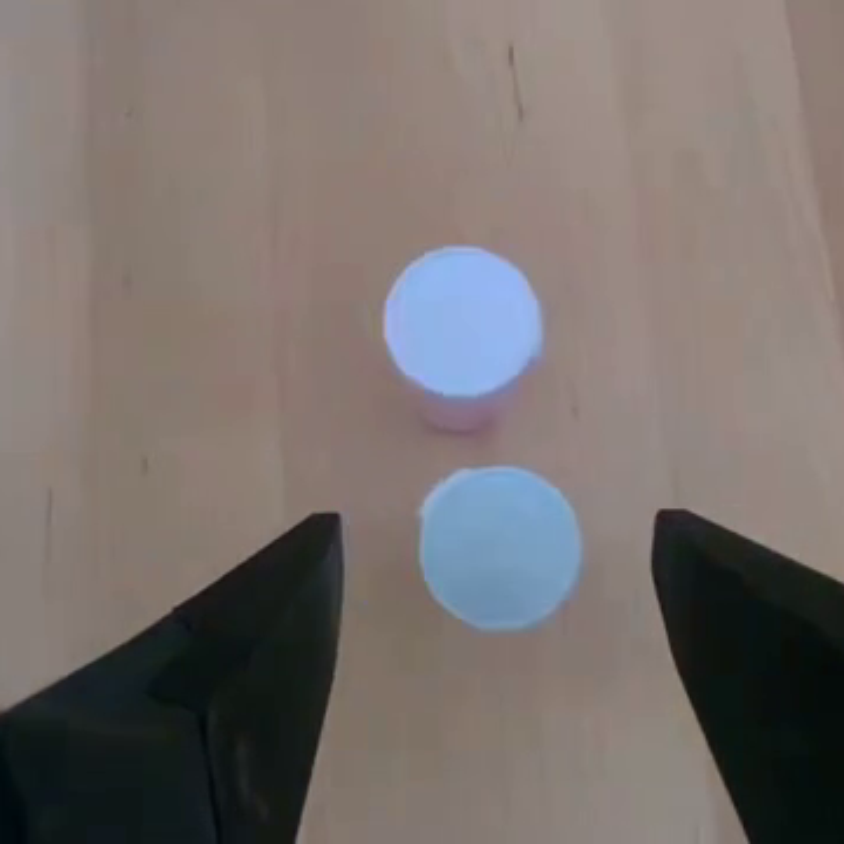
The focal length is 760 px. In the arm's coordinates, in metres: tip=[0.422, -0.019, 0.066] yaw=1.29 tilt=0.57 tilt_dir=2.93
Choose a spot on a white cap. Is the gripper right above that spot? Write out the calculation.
White cap: pixel (502, 547)
Spot straight below the gripper: (507, 550)
Offset right in the image ~ -0.001 m
Offset up in the image ~ 0.001 m
Image right, in the arm's axes = (cos(yaw), sin(yaw)) = (cos(1.29), sin(1.29)) = (0.277, 0.961)
Image up, in the arm's axes = (-sin(yaw), cos(yaw)) = (-0.961, 0.277)
Move = offset right * image right + offset up * image up = -0.001 * (0.277, 0.961) + 0.001 * (-0.961, 0.277) = (-0.001, -0.001) m
Target = tip + move = (0.422, -0.019) + (-0.001, -0.001) = (0.421, -0.020) m
Distance to move = sqrt((-0.001)**2 + (-0.001)**2) = 0.001 m
Lined up (within 0.02 m)? 0.001 < 0.02, so yes
